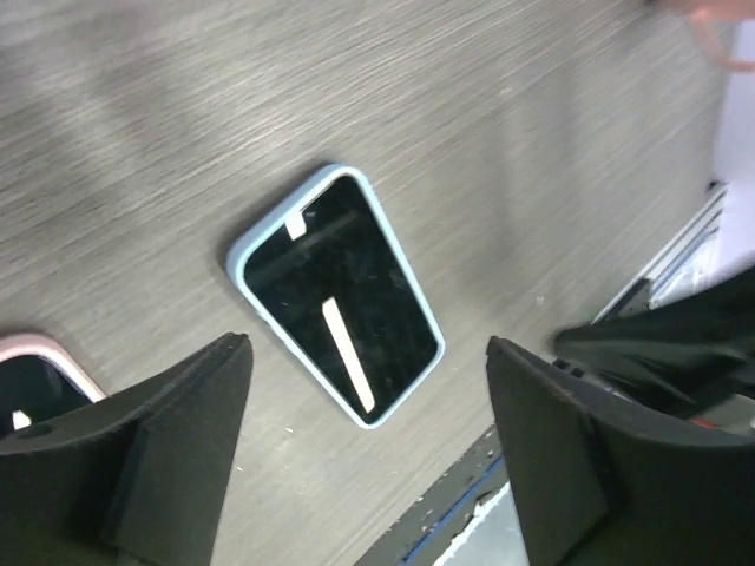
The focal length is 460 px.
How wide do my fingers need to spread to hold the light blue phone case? 0.083 meters
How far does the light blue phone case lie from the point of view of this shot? 0.204 meters
